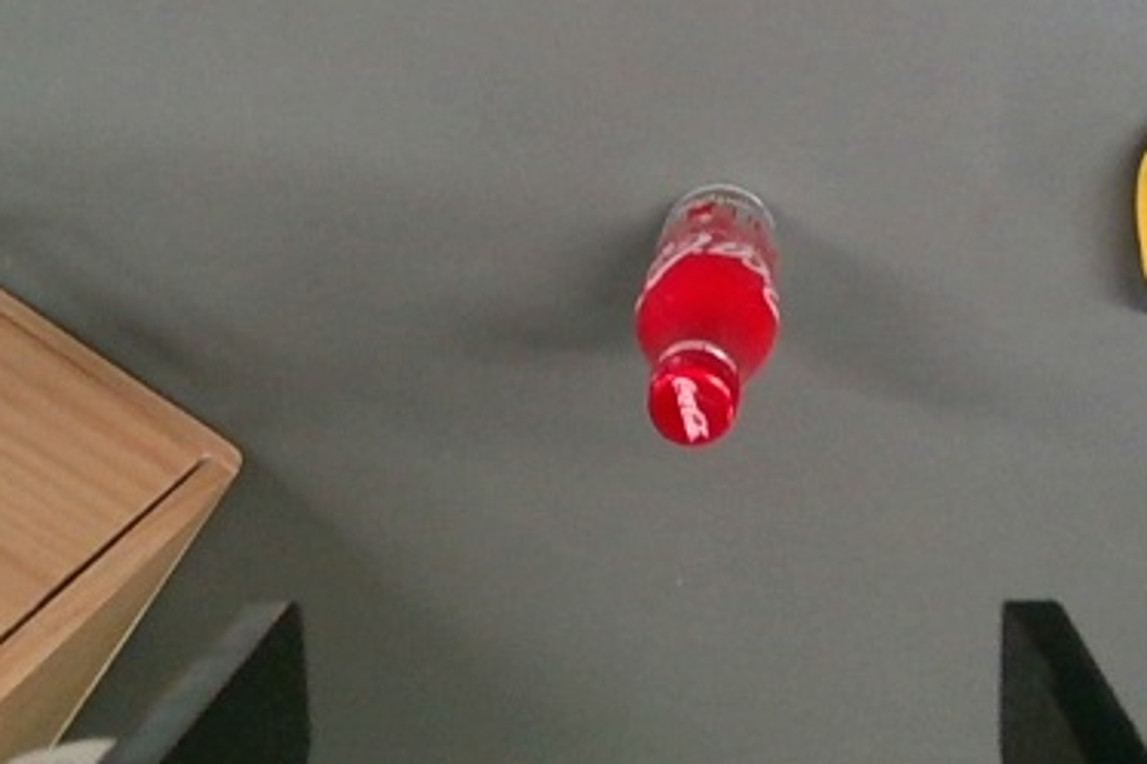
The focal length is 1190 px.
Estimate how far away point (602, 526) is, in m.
0.571
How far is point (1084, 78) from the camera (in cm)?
50.4
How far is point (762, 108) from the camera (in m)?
0.514
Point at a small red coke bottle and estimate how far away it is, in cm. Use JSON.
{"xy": [709, 308], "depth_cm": 39.6}
